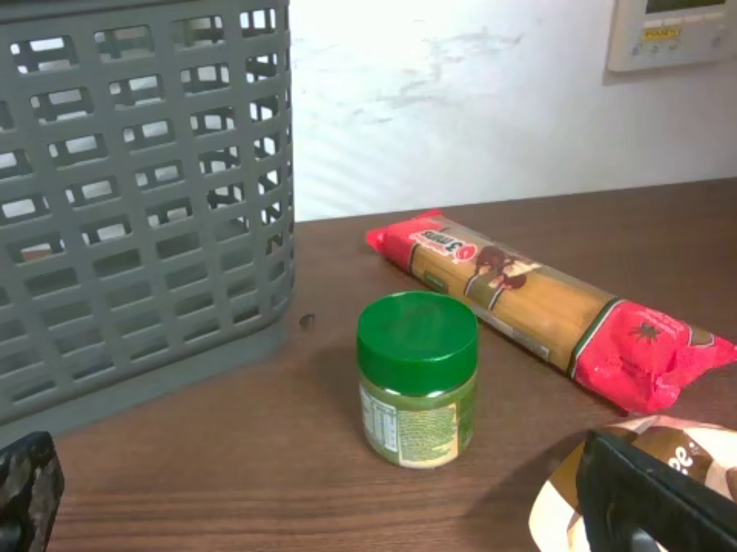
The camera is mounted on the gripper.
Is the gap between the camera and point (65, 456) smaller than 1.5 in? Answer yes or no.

No.

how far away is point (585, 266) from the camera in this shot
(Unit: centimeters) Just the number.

48.6

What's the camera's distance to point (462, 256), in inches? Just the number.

17.4

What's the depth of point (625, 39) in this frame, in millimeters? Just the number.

553

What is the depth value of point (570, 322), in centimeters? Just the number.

35.6

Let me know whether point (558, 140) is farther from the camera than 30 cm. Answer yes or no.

Yes.

